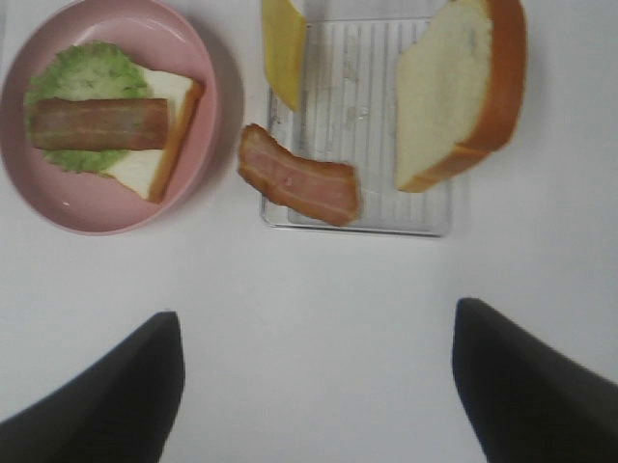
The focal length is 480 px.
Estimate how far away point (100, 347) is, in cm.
41.0
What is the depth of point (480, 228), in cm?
36.0
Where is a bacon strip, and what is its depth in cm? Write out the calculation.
Location: (91, 124)
Edges: (98, 99), (98, 150)
Size in pixels = 150 - 99 = 51 px
True size ~ 4.3 cm
Distance from the camera = focal length * true size / size in pixels = 480 * 4.3 / 51 = 40.5 cm
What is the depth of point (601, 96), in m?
0.355
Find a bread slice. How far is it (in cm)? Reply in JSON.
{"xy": [460, 77], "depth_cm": 27.4}
